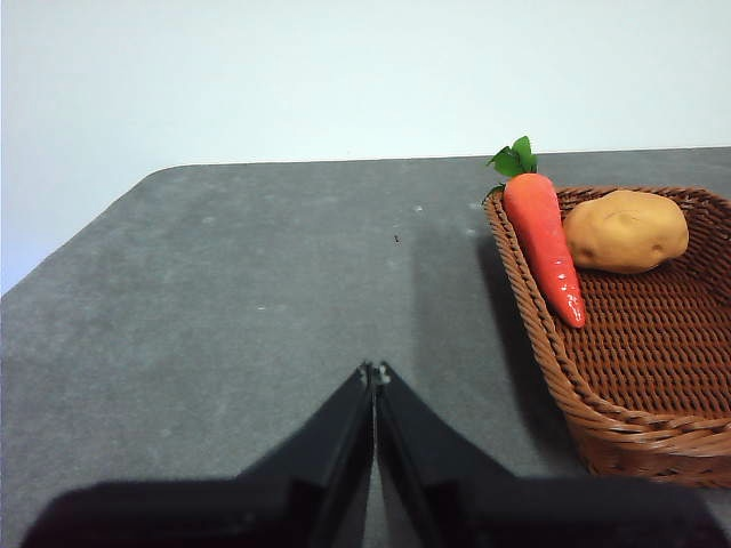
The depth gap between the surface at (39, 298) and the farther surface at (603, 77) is 28.3 cm.
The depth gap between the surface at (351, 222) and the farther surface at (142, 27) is 13.6 cm.
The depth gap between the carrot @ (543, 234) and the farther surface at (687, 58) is 32.0 cm.
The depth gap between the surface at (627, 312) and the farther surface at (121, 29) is 32.7 cm.
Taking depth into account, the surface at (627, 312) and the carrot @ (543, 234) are 8.1 cm apart.
